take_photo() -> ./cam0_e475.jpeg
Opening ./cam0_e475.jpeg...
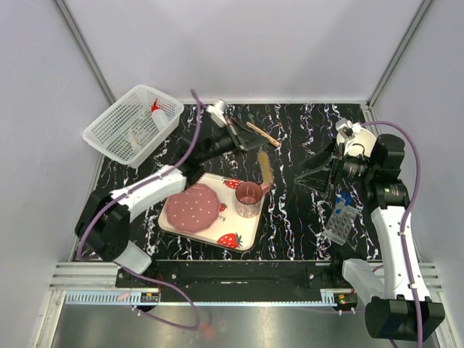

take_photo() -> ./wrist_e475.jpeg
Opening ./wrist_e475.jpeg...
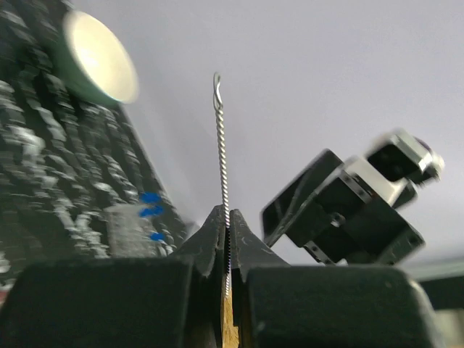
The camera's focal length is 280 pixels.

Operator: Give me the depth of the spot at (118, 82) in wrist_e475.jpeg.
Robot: approx. 0.537m
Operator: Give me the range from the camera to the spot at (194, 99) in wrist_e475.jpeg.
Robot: approx. 0.673m
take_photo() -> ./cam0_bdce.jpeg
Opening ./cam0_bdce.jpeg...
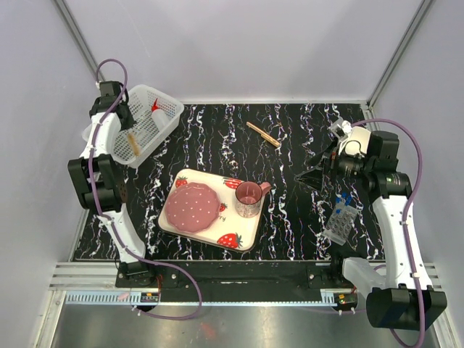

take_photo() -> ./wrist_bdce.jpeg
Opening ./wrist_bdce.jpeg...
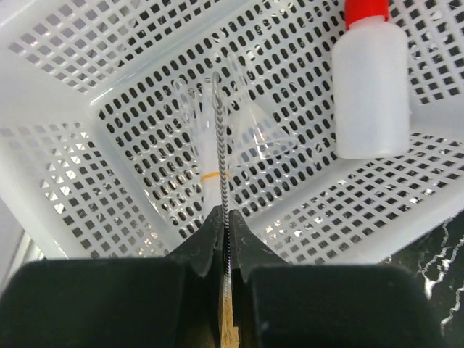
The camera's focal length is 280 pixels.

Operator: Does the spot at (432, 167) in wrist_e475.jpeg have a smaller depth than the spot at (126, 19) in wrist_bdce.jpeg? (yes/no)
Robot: no
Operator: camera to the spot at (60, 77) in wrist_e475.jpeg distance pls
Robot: approx. 0.466m
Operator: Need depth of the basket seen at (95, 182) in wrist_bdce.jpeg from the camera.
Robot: approx. 0.241m
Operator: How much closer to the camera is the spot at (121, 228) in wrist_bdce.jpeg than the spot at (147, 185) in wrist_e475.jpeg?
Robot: 0.389m
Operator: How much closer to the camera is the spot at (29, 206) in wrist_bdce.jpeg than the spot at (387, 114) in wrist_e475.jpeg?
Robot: 0.442m
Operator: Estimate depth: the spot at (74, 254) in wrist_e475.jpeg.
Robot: approx. 0.407m
